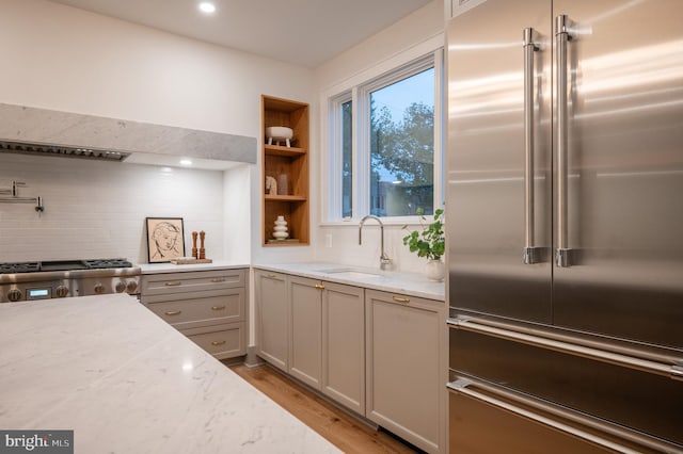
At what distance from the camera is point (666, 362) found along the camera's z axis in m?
1.22

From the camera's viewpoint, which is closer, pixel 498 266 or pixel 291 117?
pixel 498 266

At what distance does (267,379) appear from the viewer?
134 inches

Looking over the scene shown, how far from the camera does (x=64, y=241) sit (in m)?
3.32

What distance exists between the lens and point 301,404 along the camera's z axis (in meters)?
2.92

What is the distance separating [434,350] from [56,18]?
340cm

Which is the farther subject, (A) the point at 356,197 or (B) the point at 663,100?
(A) the point at 356,197

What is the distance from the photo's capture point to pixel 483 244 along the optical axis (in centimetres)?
174

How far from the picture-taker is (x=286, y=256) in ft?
13.1

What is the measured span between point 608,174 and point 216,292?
302cm

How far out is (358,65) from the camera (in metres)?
3.67

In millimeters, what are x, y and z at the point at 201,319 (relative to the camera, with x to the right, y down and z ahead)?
(-1170, 770, 3475)

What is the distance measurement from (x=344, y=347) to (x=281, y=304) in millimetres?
861

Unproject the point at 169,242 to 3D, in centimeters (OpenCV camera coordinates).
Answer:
(-156, 14, 378)

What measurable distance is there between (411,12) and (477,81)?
1.64m

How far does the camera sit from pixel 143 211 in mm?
3691

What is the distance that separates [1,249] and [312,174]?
2.56m

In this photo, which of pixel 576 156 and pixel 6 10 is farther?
pixel 6 10

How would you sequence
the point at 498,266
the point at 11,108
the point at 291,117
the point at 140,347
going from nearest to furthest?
the point at 140,347 → the point at 498,266 → the point at 11,108 → the point at 291,117

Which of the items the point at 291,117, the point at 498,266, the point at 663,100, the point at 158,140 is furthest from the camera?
the point at 291,117

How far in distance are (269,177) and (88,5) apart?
6.32 ft

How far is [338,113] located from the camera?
406 cm

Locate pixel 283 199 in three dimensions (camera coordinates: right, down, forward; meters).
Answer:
(-0.57, -0.26, 4.05)
